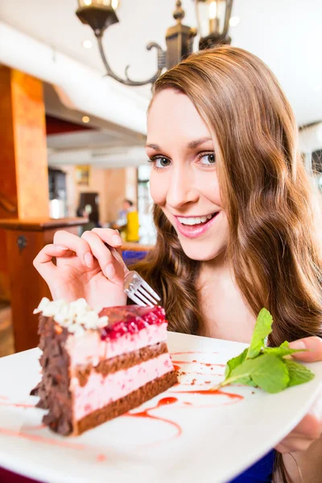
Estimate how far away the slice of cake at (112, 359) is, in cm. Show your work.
Endpoints: (41, 373), (176, 373)
Physical size: about 10.9 cm
Size in pixels = 176 - 41 = 135 px
Focal length: about 450 px
Depth = focal length * physical size / size in pixels = 450 * 10.9 / 135 = 36.3 cm
